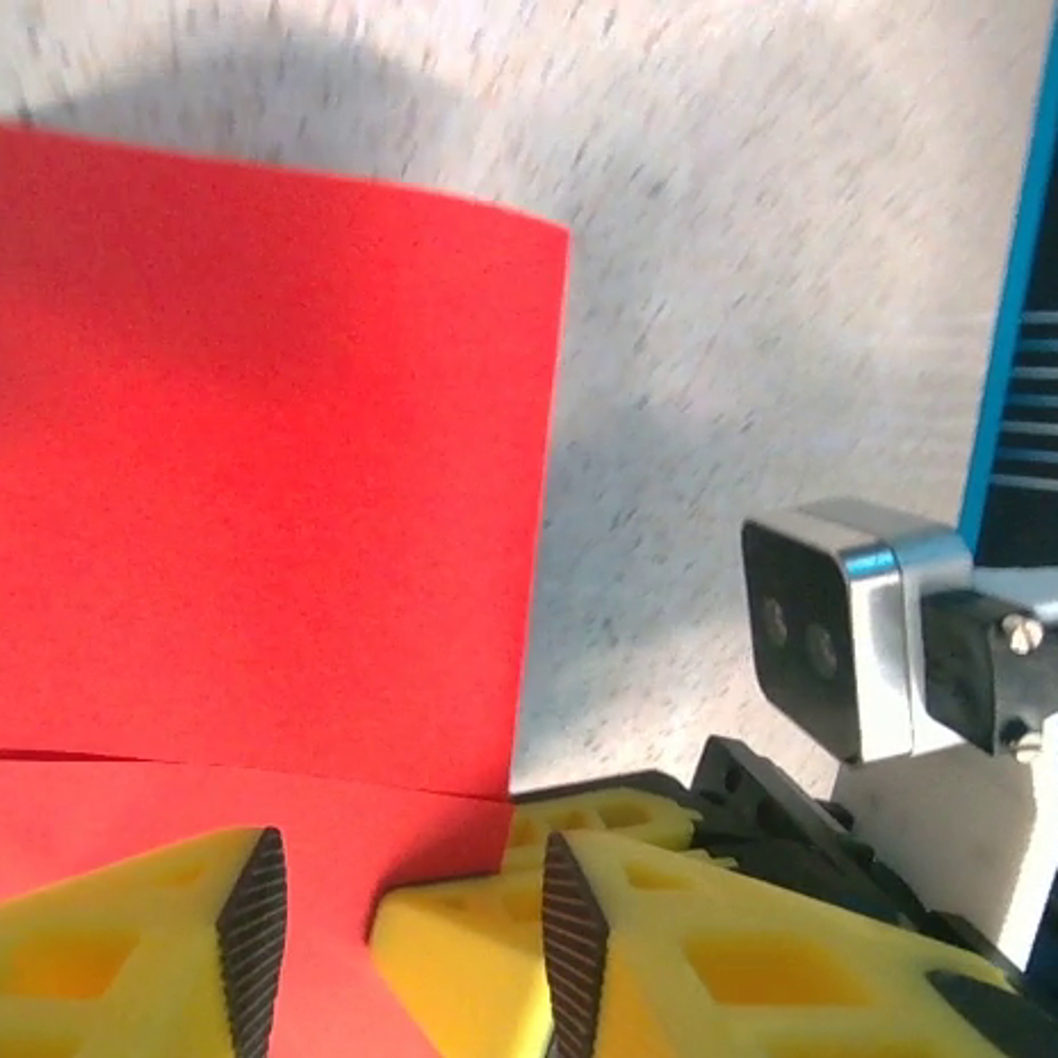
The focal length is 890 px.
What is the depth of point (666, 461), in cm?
28.4
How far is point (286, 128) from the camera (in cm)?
16.6
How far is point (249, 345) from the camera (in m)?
0.14
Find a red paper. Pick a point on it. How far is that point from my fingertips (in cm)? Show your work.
Where the fingertips would meet: pixel (413, 872), depth ≈ 9.3 cm
Red paper: pixel (256, 450), depth ≈ 14.7 cm
Forward = object depth - fingertip depth = 14.7 - 9.3 = 5.4 cm
Right of the fingertips ≈ -2.5 cm
Down from the fingertips ≈ -5.0 cm
Straight-line distance = √(forward² + right² + down²) = √(5.4² + (-2.5)² + (-5.0)²) = 7.8 cm
